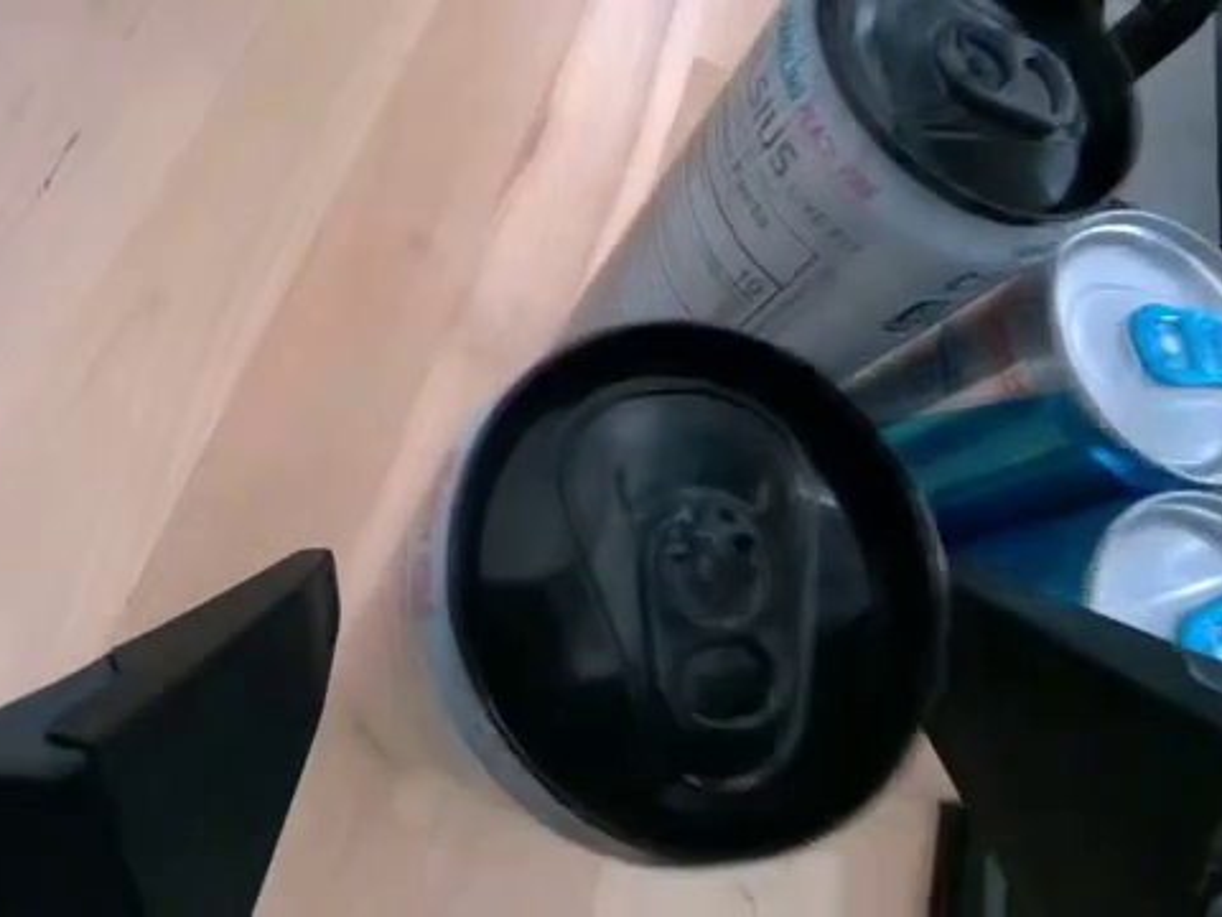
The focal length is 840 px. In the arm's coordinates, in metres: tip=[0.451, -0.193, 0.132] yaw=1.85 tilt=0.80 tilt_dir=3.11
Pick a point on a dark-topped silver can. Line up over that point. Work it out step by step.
Dark-topped silver can: pixel (686, 612)
Where the gripper would land: (595, 601)
Offset right in the picture ≈ 0.000 m
Offset up in the picture ≈ -0.006 m
Picture right, in the arm's axes = (cos(yaw), sin(yaw)) = (cos(1.85), sin(1.85)) = (-0.276, 0.961)
Picture up, in the arm's axes = (-sin(yaw), cos(yaw)) = (-0.961, -0.276)
Move = offset right · picture right + offset up · picture up = 0.000 · (-0.276, 0.961) + (-0.006) · (-0.961, -0.276) = (0.006, 0.002) m
New position = tip + move = (0.451, -0.193) + (0.006, 0.002) = (0.457, -0.191) m
Length of the move = √(0.006² + 0.002²) = 0.006 m
Lined up before the move (within 0.02 m)? 0.006 < 0.02, so yes
